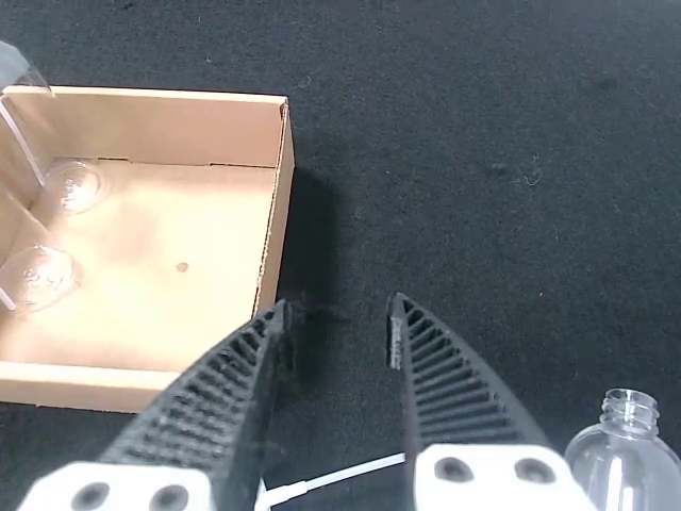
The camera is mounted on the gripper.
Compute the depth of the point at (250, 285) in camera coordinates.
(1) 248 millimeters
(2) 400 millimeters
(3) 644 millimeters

1

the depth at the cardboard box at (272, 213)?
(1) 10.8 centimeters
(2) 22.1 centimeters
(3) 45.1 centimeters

2

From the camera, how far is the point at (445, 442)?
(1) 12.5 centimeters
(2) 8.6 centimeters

2

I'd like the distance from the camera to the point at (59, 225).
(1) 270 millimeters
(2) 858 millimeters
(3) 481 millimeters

1

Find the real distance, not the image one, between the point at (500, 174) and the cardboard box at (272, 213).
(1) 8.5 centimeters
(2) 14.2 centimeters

2

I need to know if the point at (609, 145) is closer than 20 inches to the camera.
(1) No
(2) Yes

2

